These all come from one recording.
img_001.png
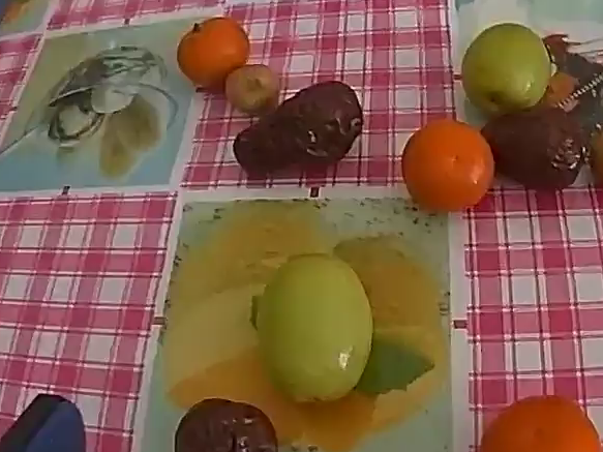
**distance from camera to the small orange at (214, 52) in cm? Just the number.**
29.2

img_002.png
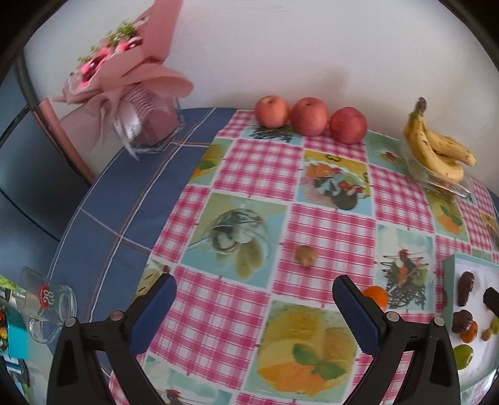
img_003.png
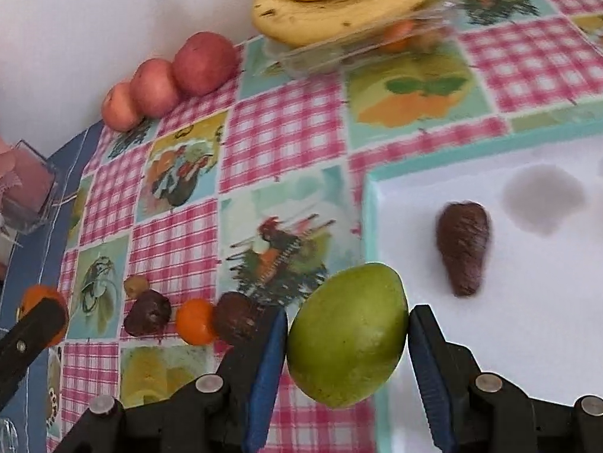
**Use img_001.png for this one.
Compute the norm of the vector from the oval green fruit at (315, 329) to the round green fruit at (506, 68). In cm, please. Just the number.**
13.5

